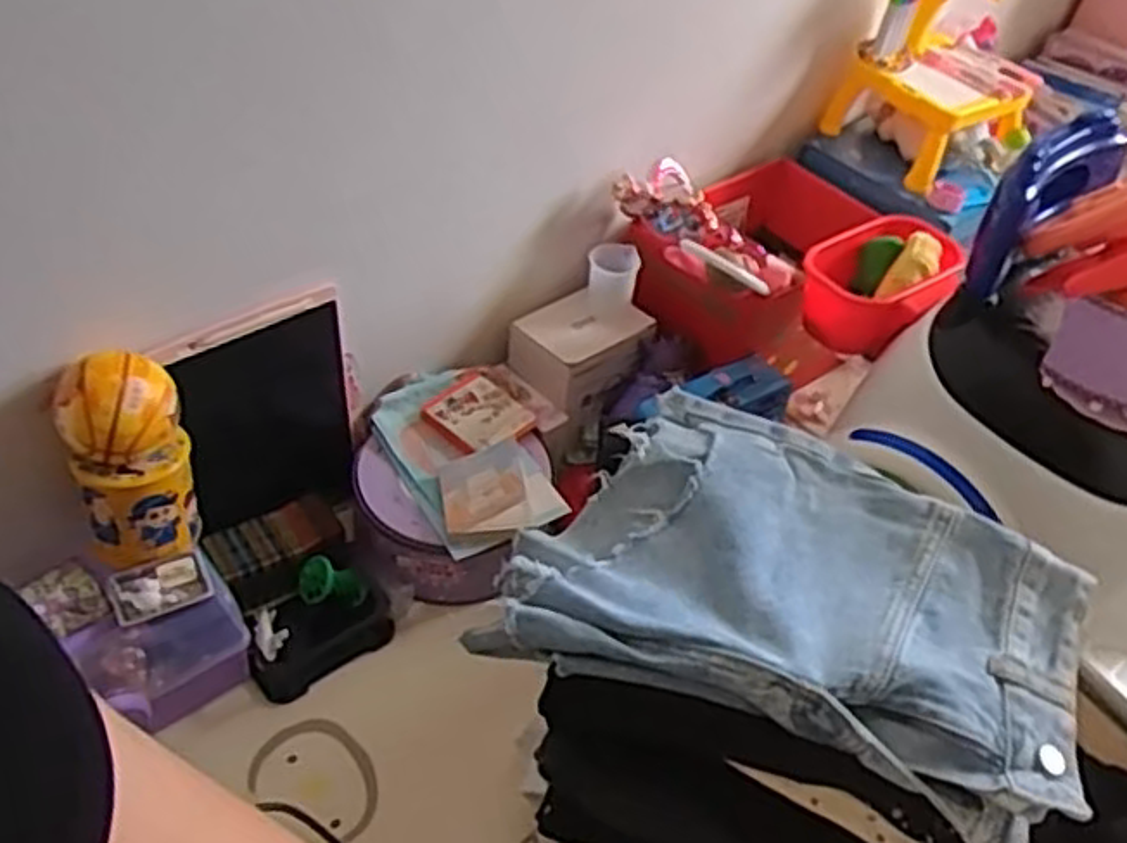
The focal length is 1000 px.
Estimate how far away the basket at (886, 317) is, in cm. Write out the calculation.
Edges: (802, 264), (966, 264)
Actual span ~ 17.4 cm
Apparent span = 966 - 802 = 164 px
Depth = focal length * actual span / apparent span = 1000 * 17.4 / 164 = 106.1 cm
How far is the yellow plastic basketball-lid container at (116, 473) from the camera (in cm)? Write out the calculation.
Edges: (101, 351), (160, 560)
Actual span ~ 17.9 cm
Apparent span = sqrt((160 - 101)**2 + (560 - 351)**2) = 217 px
Depth = focal length * actual span / apparent span = 1000 * 17.9 / 217 = 82.5 cm
